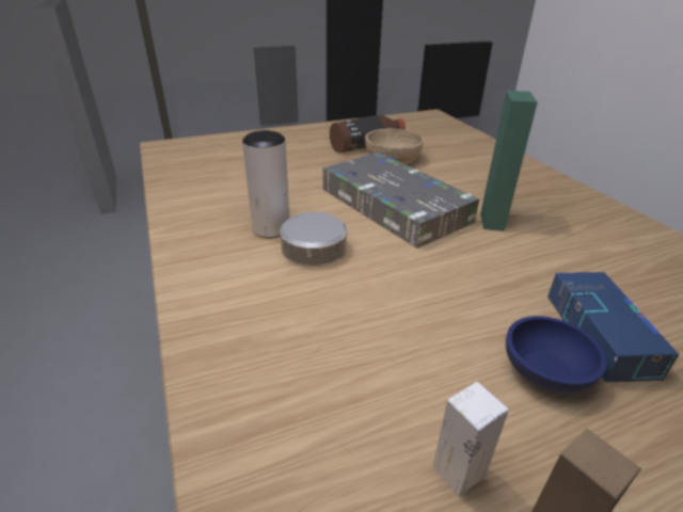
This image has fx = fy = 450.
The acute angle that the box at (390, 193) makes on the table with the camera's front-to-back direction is 38 deg.
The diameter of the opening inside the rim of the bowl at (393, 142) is 4 in.
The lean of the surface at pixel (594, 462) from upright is 90 deg.
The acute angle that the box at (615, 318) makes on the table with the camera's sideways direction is 87 deg.
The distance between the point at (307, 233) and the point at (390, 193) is 6 in.
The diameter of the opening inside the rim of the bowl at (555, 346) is 3 in.
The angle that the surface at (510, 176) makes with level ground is 90 deg.
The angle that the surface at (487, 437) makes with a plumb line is 0 deg.
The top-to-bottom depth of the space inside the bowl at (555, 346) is 1 in.
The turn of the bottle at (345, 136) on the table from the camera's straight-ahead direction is 59 deg.
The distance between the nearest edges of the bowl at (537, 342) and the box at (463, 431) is 3 in.
